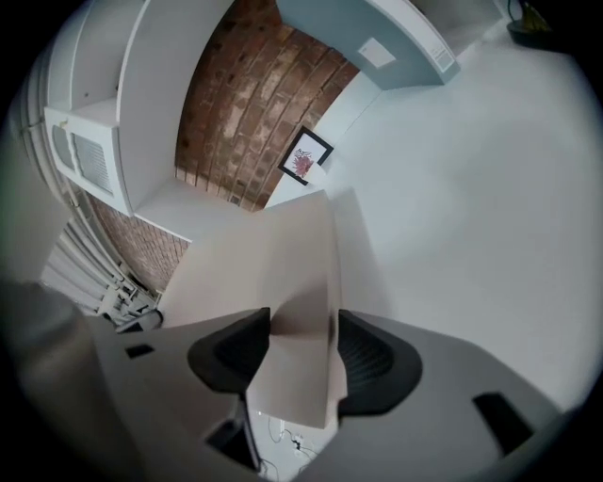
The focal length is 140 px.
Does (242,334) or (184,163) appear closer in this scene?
(242,334)

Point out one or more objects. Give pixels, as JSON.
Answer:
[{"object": "beige box", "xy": [273, 264]}]

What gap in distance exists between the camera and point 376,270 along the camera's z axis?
0.477 feet

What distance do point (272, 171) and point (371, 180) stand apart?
446 mm

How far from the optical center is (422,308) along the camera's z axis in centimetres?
9.2

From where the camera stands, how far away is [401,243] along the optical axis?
0.130 m

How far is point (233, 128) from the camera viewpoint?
15.81 inches

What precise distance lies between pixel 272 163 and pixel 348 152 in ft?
1.061

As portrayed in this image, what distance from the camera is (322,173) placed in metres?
0.338

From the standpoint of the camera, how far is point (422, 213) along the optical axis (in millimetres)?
118

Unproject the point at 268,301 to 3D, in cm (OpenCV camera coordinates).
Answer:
(-3.0, 5.2, 11.2)

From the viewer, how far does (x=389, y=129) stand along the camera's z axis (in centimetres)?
19.3

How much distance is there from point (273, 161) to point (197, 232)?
0.379m

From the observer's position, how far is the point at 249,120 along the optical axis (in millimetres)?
388

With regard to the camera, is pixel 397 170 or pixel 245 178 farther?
pixel 245 178

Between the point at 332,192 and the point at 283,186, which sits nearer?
the point at 332,192

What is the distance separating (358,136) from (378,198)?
0.215 meters

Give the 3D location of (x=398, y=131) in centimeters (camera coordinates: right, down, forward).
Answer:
(15.3, -17.8, 17.4)
